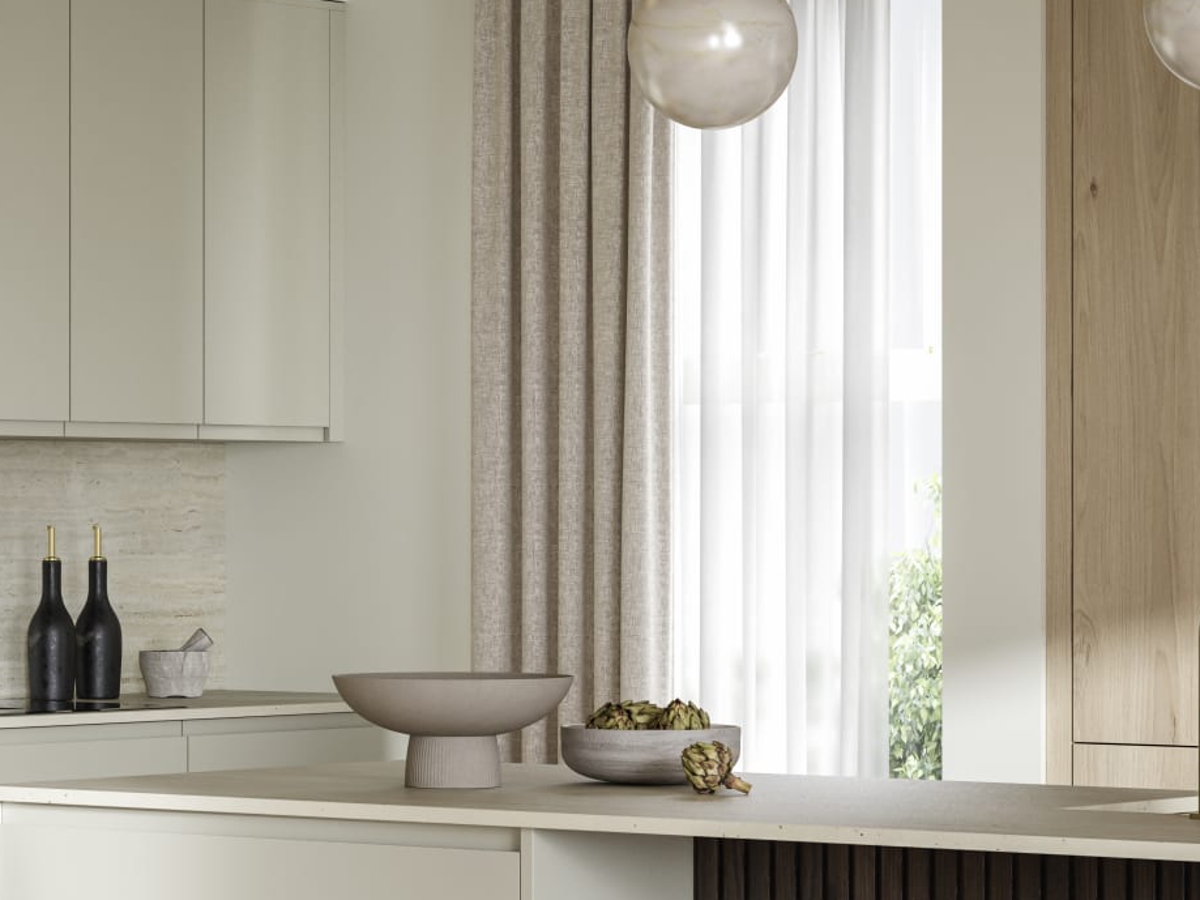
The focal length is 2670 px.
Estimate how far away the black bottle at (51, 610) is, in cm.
567.6
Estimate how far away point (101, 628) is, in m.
5.750
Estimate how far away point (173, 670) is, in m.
5.953
